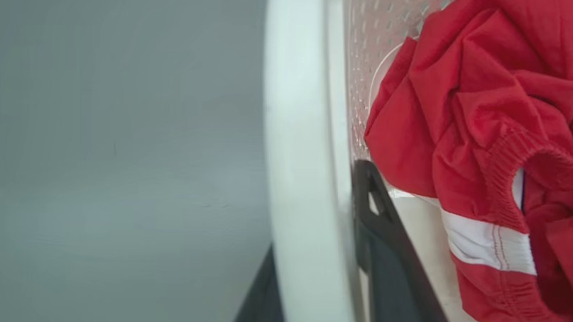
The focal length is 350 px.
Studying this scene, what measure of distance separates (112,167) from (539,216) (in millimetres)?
399

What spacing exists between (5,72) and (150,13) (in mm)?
179

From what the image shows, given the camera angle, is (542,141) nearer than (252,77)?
Yes

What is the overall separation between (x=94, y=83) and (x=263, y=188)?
22.8cm

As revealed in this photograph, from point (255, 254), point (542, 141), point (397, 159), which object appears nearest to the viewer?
point (542, 141)

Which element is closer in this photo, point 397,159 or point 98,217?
point 397,159

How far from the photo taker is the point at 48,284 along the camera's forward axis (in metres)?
0.391

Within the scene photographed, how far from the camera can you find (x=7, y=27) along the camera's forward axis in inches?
17.22

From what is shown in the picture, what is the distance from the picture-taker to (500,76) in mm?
125

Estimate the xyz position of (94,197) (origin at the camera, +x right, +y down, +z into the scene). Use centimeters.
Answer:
(-20.4, 4.0, 39.9)

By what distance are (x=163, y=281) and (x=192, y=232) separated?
5.7cm

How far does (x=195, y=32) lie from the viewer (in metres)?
0.414

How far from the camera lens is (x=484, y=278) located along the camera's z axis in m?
0.129

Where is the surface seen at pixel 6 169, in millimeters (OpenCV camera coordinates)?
(-306, 10, 415)

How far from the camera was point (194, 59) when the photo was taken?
0.410 m

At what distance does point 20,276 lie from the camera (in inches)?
15.60

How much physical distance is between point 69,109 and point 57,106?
15 mm

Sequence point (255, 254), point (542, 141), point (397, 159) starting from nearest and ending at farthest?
point (542, 141) → point (397, 159) → point (255, 254)

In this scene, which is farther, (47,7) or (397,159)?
(47,7)

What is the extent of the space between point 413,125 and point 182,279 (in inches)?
12.25

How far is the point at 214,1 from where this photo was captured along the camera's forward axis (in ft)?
1.365

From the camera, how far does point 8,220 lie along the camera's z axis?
407 mm

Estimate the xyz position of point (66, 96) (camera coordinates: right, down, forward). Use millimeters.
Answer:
(-244, -72, 419)
